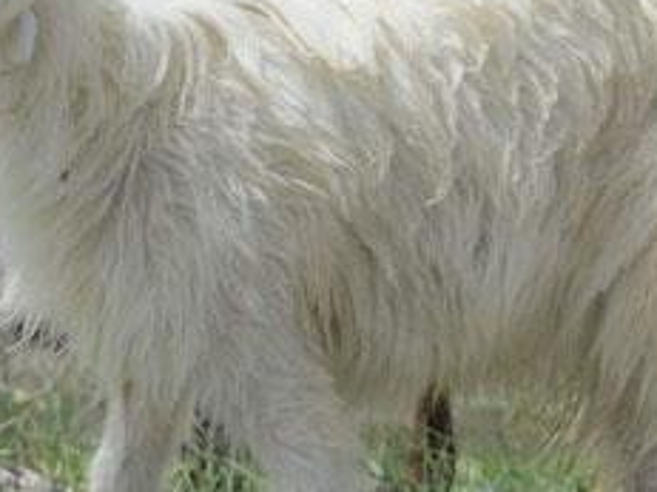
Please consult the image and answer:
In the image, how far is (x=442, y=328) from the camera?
7502mm

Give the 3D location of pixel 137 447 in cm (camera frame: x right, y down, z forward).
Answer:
(-31, 33, 752)

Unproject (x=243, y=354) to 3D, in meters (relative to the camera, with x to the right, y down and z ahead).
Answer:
(-0.14, 0.17, 7.28)

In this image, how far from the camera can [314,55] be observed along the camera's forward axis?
758 centimetres

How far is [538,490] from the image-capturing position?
978 cm

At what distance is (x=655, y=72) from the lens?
24.8ft

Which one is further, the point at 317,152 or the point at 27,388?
the point at 27,388

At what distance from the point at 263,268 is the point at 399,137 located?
1.15 ft

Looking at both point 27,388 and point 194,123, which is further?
point 27,388

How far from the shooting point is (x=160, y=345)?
24.1 ft

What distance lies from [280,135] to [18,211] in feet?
1.50

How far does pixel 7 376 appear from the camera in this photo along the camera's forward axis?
1433 centimetres

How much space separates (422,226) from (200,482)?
2.63 meters

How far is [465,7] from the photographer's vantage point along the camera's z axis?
7.62 meters

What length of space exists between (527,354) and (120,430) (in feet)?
2.31

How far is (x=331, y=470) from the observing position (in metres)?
7.27

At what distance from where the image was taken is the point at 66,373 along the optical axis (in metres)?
8.98

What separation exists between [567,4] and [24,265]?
1005mm

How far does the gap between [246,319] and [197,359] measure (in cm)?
10

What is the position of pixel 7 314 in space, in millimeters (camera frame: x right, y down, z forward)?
(-545, 116, 7760)
